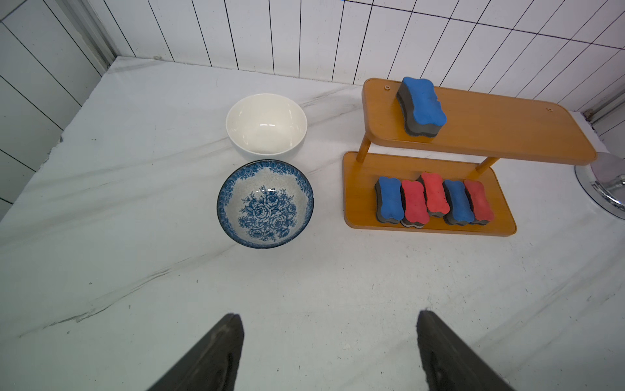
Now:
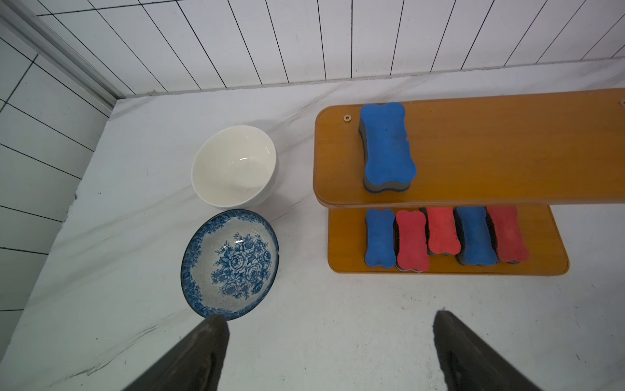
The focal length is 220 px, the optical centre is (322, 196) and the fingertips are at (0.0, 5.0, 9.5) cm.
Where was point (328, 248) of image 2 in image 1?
[344, 207]
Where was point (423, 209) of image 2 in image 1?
[421, 180]
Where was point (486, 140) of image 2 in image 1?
[479, 115]
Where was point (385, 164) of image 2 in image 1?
[426, 112]
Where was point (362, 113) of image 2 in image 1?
[404, 81]
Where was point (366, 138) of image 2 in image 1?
[409, 96]
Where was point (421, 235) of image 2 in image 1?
[421, 198]
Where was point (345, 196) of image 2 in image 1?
[393, 136]
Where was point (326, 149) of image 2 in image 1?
[375, 105]
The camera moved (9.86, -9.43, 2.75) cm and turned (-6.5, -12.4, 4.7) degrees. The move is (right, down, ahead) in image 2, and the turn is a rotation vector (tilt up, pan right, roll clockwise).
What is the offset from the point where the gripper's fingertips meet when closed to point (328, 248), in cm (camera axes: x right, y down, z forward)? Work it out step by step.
Match in image 1: (344, 207)
Lens distortion: small
Corrected for the turn = (344, 207) rotated by (6.5, 12.4, -4.7) degrees = (394, 178)
Parallax in y = 178 - 248 = -70 px
Pixels from centre = 178 - 196 = -18 px
Depth = (focal length · move down - pixels from centre · move ahead) / parallax = (220 · (-9.43) - (-18) · 2.75) / (-70) = (-2074.6 - (-49.5)) / (-70) = -2025.1 / (-70) = 28.9 cm
Right of the camera ≈ 0.7 cm
Down from the camera ≈ 6.4 cm
Offset = (right, down, depth) - fingertips = (0.7, 6.4, 28.9) - (0.0, 5.0, 9.5) = (0.7, 1.4, 19.4) cm
If I closed now, would that point be between the fingertips? no
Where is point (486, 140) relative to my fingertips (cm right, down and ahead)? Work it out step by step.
Match in image 1: (479, 115)
Lens distortion: small
Corrected for the turn = (479, 115) rotated by (6.5, 12.4, -4.7) degrees = (568, 44)
Parallax in y = 44 - 140 = -96 px
Pixels from centre = 44 - 196 = -152 px
Depth = (focal length · move down - pixels from centre · move ahead) / parallax = (220 · (-9.43) - (-152) · 2.75) / (-96) = (-2074.6 - (-418)) / (-96) = -1656.6 / (-96) = 17.3 cm
Right of the camera ≈ 12.9 cm
Down from the camera ≈ -4.1 cm
Offset = (right, down, depth) - fingertips = (12.9, -4.1, 17.3) - (0.0, 5.0, 9.5) = (12.9, -9.1, 7.8) cm
If I closed now, would that point be between the fingertips? no
